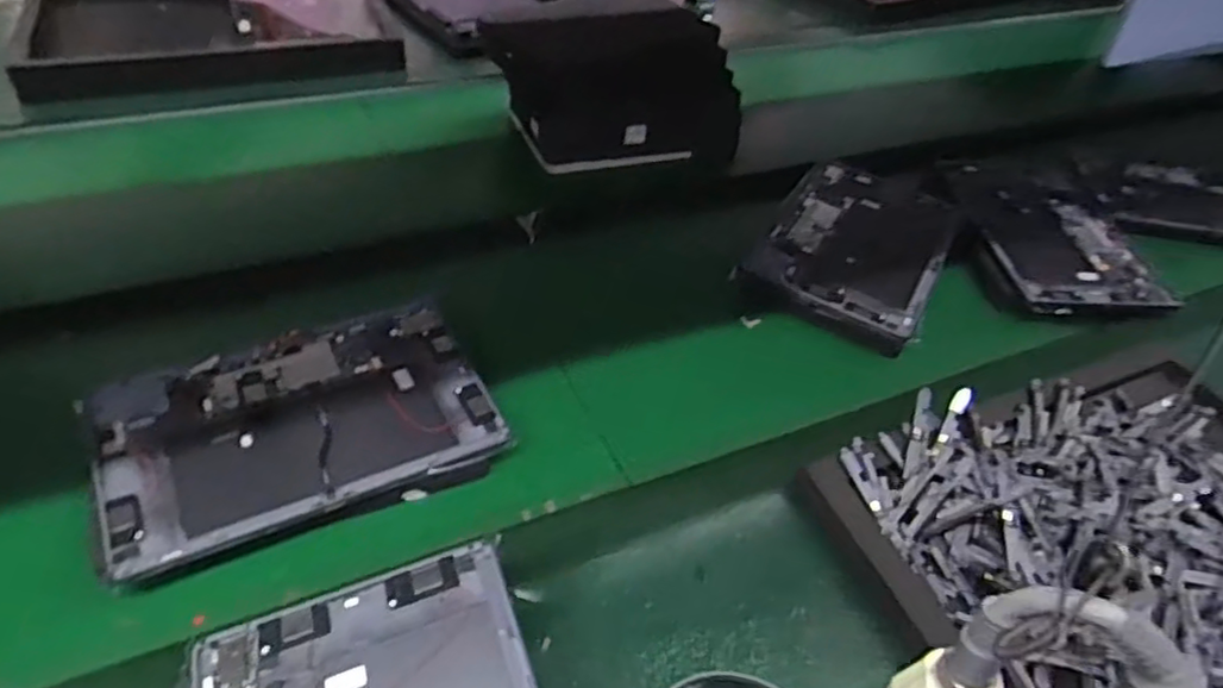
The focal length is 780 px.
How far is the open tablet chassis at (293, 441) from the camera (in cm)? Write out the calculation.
Edges: (92, 500), (479, 376)
Real size ≈ 29.2 cm
Size in the image = √((479 − 92)² + (500 − 376)²) = 406 px
Distance = focal length × real size ÷ size in the image = 780 × 29.2 ÷ 406 = 56.1 cm
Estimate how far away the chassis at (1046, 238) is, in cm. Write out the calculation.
Edges: (938, 163), (1181, 305)
Real size ≈ 30.0 cm
Size in the image = √((1181 − 938)² + (305 − 163)²) = 281 px
Distance = focal length × real size ÷ size in the image = 780 × 30.0 ÷ 281 = 83.3 cm
